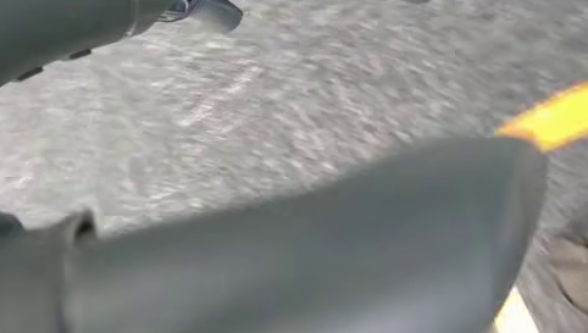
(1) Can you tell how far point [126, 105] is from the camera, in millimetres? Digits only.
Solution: 716
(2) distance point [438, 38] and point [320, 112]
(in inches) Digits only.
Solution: 5.7
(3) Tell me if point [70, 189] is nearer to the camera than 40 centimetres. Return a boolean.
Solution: false
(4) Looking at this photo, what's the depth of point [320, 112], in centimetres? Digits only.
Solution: 54.2
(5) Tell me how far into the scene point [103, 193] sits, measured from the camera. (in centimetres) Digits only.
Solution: 77.4
